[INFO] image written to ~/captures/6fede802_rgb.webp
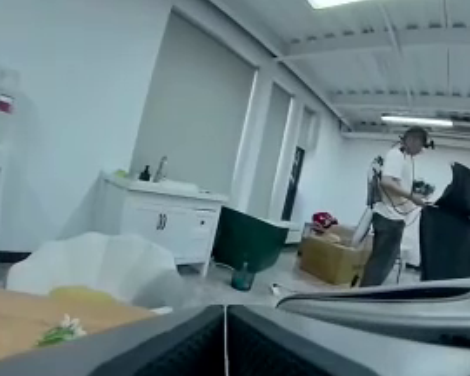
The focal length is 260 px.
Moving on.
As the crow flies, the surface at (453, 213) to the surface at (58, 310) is 1.3 m.
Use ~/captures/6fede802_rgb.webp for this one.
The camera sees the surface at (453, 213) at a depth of 0.7 m.
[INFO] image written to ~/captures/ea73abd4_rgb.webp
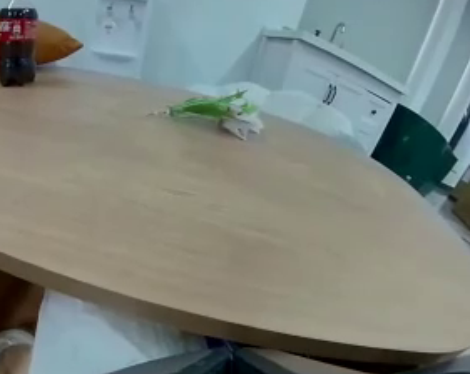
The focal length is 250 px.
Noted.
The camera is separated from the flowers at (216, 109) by 0.3 m.
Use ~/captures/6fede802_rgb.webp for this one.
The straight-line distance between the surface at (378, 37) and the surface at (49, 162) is 3.3 m.
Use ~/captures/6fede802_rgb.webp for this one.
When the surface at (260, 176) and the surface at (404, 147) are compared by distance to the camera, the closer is the surface at (404, 147).
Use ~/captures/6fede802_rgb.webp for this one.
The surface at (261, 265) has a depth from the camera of 2.7 m.
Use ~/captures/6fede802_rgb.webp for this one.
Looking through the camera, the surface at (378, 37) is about 2.4 m away.
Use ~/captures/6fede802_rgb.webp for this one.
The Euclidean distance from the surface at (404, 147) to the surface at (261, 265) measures 1.8 m.
